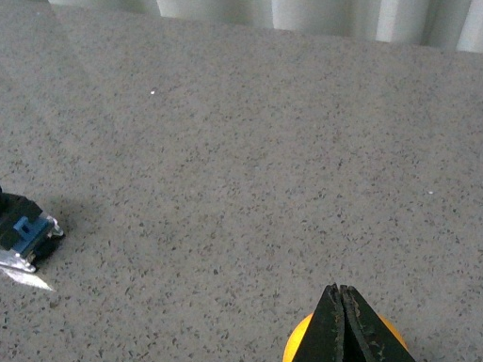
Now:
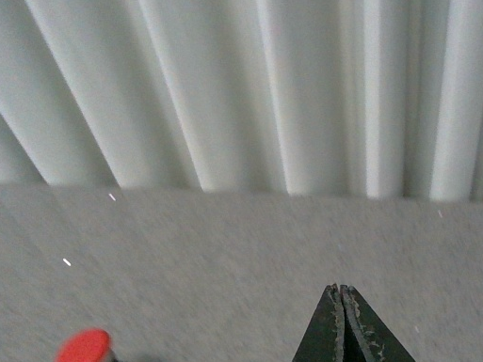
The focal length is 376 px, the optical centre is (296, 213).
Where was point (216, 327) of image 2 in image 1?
[162, 171]
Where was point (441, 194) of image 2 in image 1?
[473, 43]
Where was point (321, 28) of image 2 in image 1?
out of view
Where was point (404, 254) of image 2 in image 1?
[420, 106]
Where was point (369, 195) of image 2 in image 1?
[379, 37]
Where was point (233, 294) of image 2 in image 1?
[189, 134]
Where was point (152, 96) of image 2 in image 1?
out of view
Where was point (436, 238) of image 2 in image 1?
[463, 91]
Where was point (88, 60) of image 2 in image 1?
out of view
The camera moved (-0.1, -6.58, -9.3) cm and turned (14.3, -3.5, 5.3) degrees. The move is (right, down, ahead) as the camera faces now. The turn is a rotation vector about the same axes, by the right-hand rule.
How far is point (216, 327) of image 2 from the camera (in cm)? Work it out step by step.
Same point in image 1: (162, 171)
Lens distortion: small
Without the rotation = (162, 171) rotated by (-14.3, 3.5, -5.3) degrees = (188, 277)
Disparity in y = 277 - 327 = -50 px
Pixels from centre = 277 - 213 = 64 px
Depth = (focal length * move down - pixels from centre * move ahead) / disparity = (376 * (-6.58) - 64 * (-9.3)) / (-50) = (-2474.08 - (-595.2)) / (-50) = -1878.88 / (-50) = 37.6 cm
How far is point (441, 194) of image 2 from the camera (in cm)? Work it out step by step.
Same point in image 1: (473, 43)
Lens distortion: small
Without the rotation = (473, 43) rotated by (-14.3, 3.5, -5.3) degrees = (475, 128)
Disparity in y = 128 - 194 = -66 px
Pixels from centre = 128 - 213 = -85 px
Depth = (focal length * move down - pixels from centre * move ahead) / disparity = (376 * (-6.58) - (-85) * (-9.3)) / (-66) = (-2474.08 - 790.5) / (-66) = -3264.58 / (-66) = 49.5 cm
